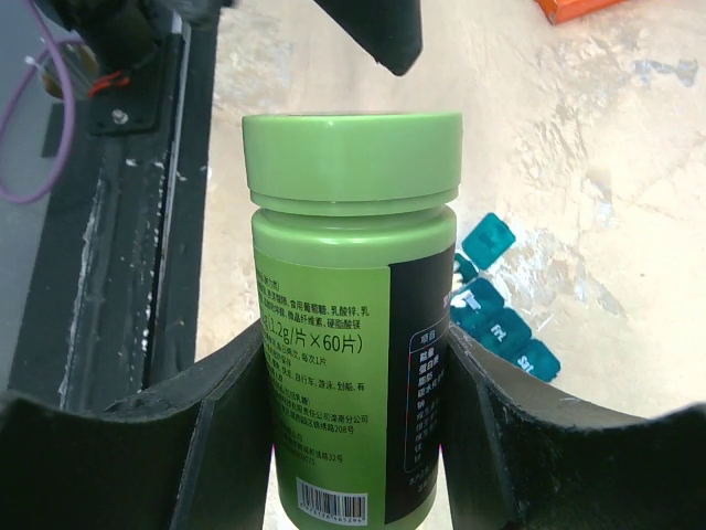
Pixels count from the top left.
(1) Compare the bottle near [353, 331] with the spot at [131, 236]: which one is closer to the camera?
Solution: the bottle near [353, 331]
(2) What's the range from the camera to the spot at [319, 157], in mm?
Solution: 78mm
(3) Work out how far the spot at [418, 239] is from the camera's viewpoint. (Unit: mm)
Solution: 87mm
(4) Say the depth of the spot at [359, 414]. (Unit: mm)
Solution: 97mm
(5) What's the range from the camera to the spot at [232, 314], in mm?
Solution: 357mm
